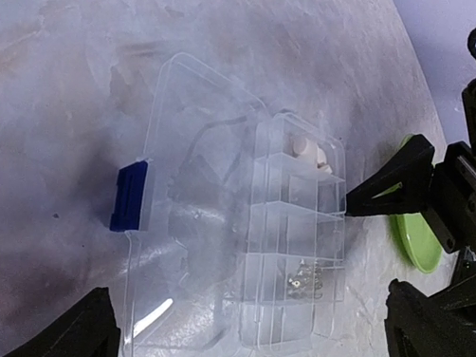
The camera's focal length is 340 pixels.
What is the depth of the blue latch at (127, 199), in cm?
12.3
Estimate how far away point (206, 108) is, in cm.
16.8
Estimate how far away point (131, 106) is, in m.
0.139
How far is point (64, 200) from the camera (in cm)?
11.0
